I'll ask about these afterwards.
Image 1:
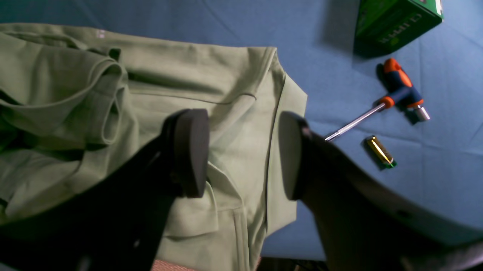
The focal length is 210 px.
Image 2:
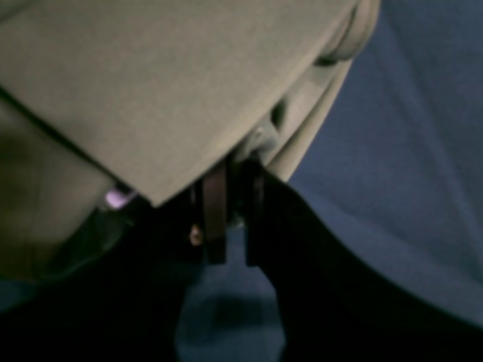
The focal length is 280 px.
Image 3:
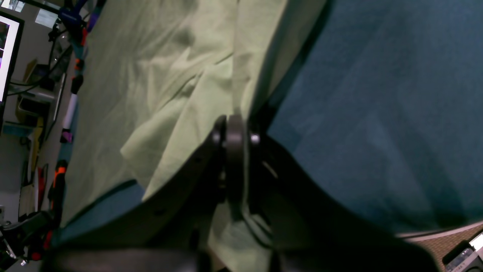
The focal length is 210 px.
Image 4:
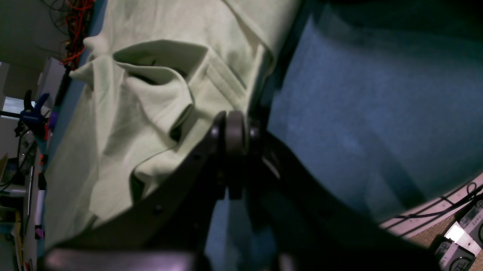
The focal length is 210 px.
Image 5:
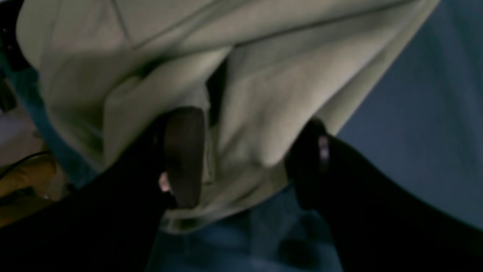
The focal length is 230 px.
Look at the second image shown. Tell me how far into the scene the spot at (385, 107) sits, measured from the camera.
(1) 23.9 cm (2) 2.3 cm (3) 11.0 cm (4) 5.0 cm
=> 3
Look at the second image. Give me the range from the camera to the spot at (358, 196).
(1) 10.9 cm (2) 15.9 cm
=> 1
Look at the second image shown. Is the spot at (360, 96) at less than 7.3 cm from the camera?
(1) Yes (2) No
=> 2
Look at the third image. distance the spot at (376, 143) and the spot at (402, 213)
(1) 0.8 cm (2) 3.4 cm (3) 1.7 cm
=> 2
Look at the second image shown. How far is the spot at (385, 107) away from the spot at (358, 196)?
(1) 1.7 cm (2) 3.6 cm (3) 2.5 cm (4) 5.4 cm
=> 2
